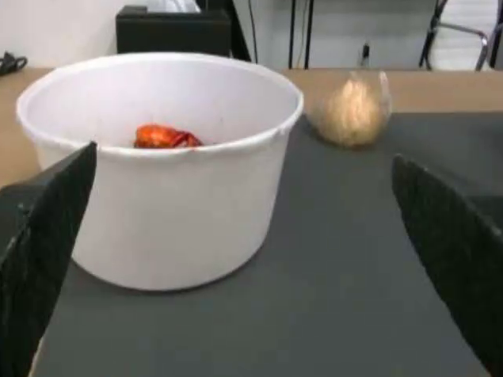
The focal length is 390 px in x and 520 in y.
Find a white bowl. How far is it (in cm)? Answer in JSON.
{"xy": [174, 218], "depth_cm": 24.9}
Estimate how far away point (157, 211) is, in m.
0.245
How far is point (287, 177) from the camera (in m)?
0.421
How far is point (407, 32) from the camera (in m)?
3.085
